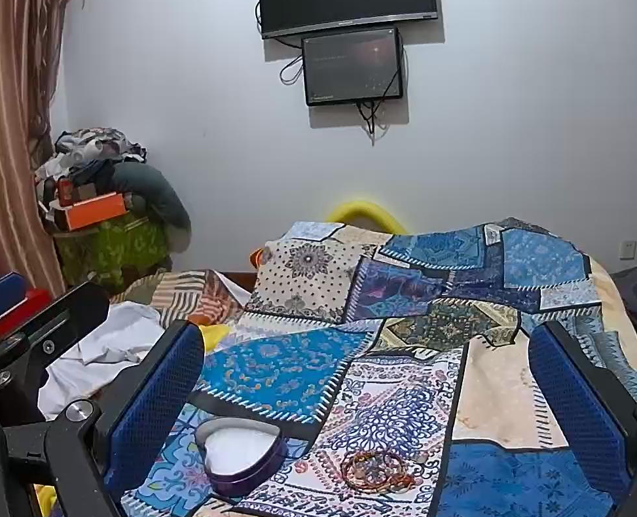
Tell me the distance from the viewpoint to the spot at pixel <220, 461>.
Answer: 38.9cm, roughly.
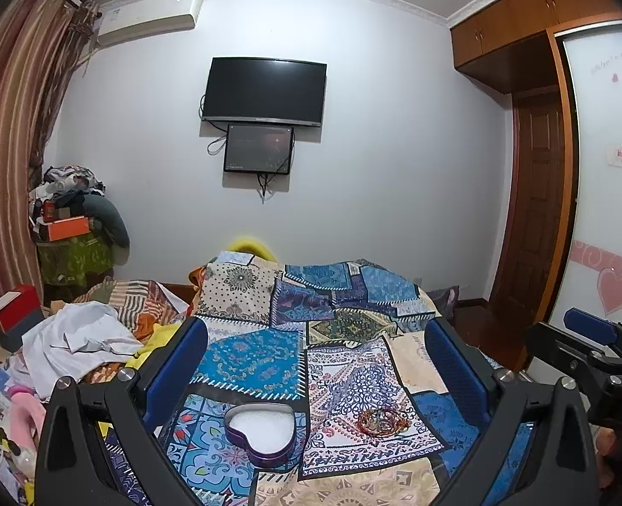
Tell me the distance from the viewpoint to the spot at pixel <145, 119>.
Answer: 131.5cm, roughly.
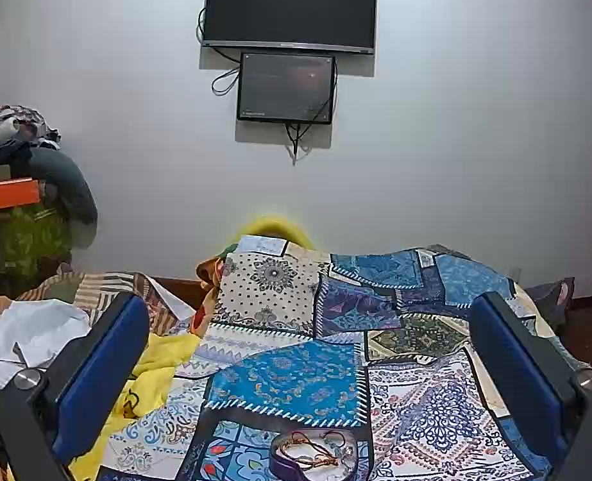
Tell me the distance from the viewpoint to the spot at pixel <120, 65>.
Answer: 157.3cm, roughly.
